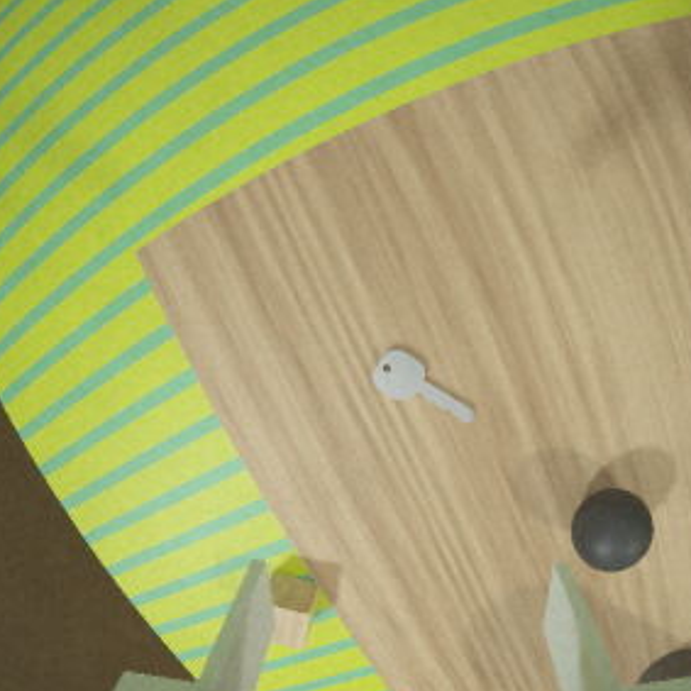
Using the gripper's own axes, the move from the fingertips to pixel (640, 662) is 153 mm to the right, 184 mm down and 152 mm forward.
Distance from the fingertips to the cube at pixel (291, 609): 186 mm.
The ball lies to the gripper's right.
